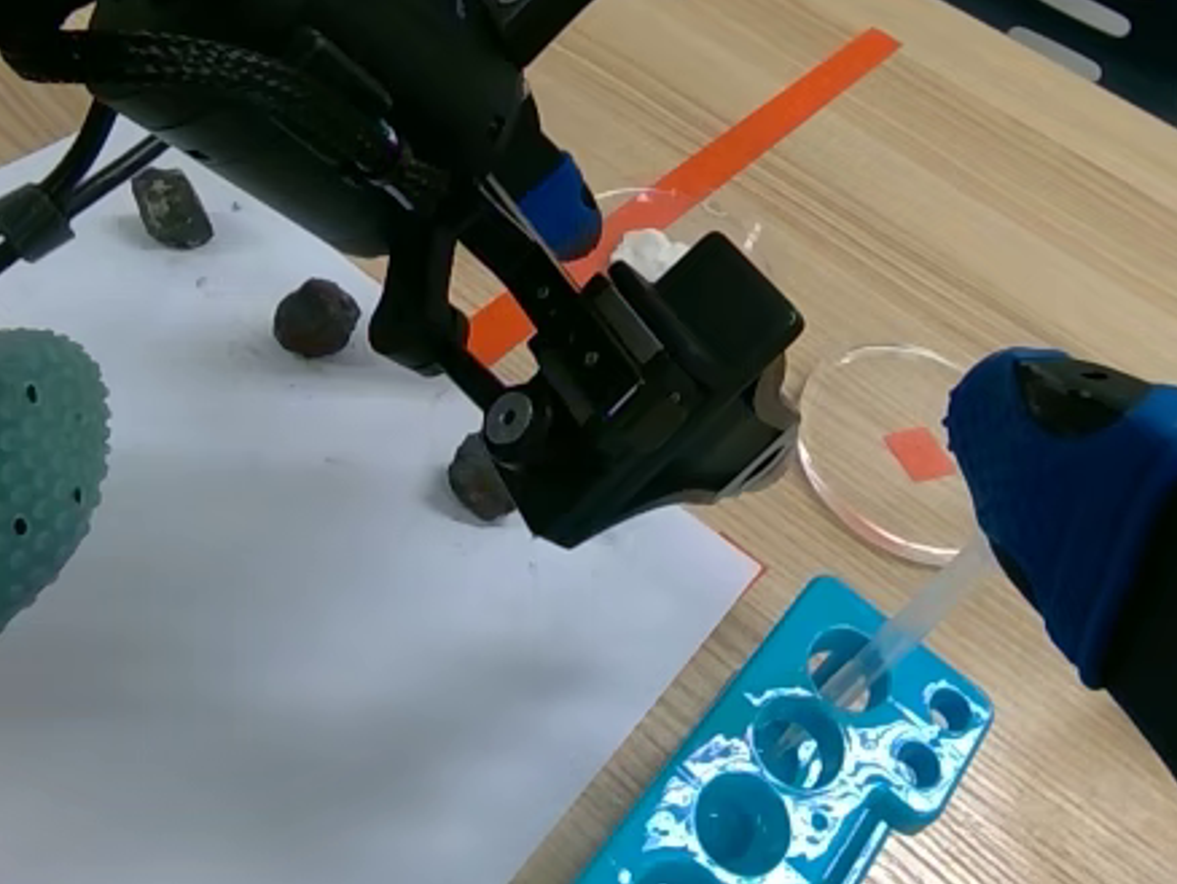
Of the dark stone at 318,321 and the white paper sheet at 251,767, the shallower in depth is the white paper sheet.
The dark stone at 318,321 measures 1 inch across.
